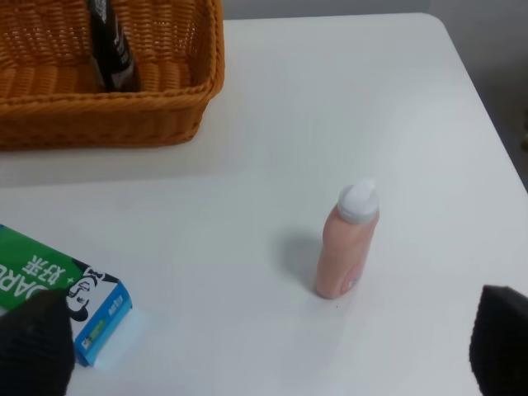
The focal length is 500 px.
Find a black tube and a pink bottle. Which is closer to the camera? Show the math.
Black tube: pixel (111, 45), depth ≈ 48.0 cm
Pink bottle: pixel (346, 242), depth ≈ 35.8 cm
Compare the depths: 35.8 < 48.0
Answer: pink bottle
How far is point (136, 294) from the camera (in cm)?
41.9
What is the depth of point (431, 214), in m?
0.48
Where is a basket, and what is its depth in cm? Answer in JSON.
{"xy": [100, 120], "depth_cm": 46.8}
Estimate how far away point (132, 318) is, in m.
0.41
